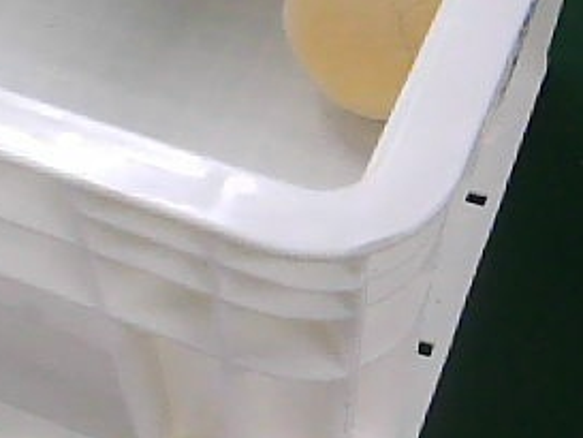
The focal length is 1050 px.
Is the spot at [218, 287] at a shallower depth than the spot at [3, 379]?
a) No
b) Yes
b

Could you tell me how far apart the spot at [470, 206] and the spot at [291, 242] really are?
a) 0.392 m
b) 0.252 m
b

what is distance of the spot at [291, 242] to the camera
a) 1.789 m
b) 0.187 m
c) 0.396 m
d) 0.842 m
b

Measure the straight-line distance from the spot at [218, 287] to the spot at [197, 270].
0.005 m.

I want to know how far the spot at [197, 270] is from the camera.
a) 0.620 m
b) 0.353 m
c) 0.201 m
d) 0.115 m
c

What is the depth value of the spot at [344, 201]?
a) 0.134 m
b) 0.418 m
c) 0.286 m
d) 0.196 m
d

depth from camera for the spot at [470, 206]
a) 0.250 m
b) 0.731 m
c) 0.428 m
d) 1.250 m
c

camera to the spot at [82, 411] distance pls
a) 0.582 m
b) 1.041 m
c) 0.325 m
c

